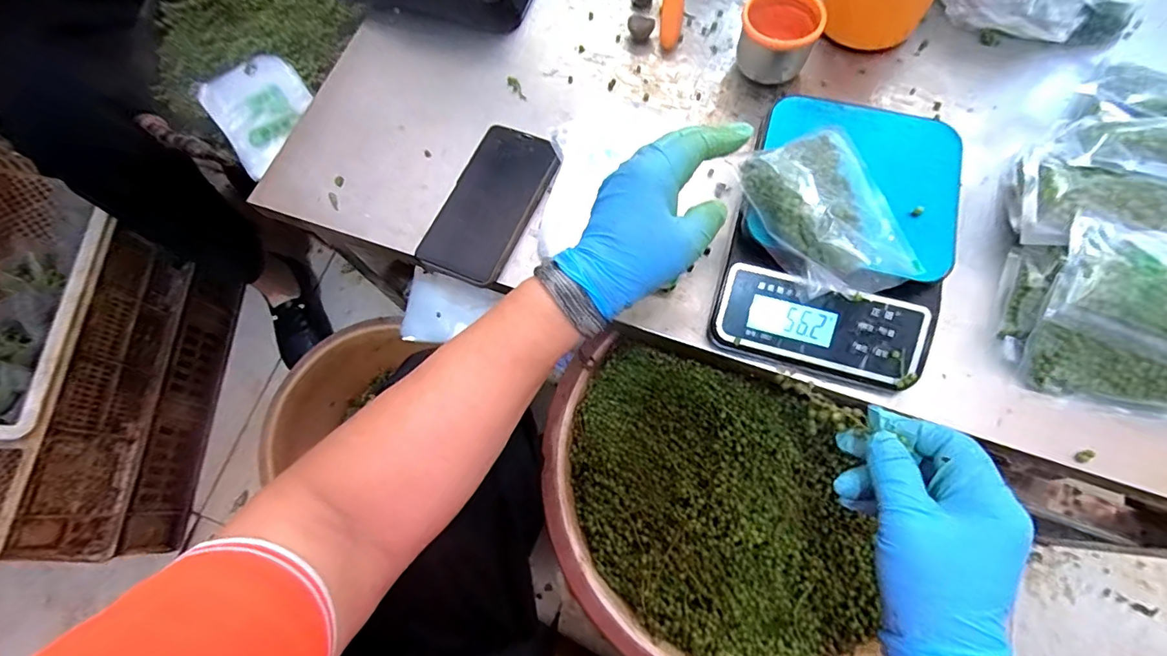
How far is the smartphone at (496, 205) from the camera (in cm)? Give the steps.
Edge pixels: (528, 133), (450, 275)
True size across the view ≈ 14.3 cm
Apparent size = √((528 - 450)² + (275 - 133)²) = 162 px
Focal length ≈ 500 px
Depth = focal length · true size / apparent size = 500 · 14.3 / 162 = 44.1 cm
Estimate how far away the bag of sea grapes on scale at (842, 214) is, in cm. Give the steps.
Edge pixels: (781, 145), (863, 296)
True size across the view ≈ 12.1 cm
Apparent size = √((863 - 781)² + (296 - 145)²) = 172 px
Depth = focal length · true size / apparent size = 500 · 12.1 / 172 = 35.2 cm
